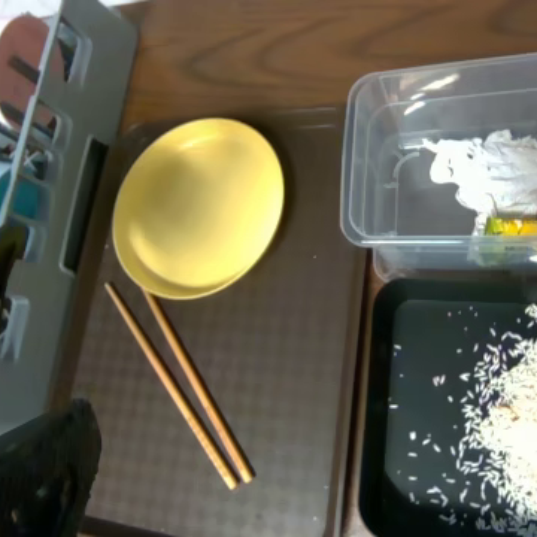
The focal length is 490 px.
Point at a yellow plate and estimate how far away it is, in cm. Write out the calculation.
Position in the image: (197, 209)
Opposite edges: (140, 286), (255, 132)
Span in the image = √((255 - 140)² + (286 - 132)²) = 192 px
Physical span ≈ 18.6 cm
Depth = focal length × physical span / span in the image = 490 × 18.6 / 192 = 47.5 cm
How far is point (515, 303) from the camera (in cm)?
37.8
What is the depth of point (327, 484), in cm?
38.1
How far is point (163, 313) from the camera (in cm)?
46.2
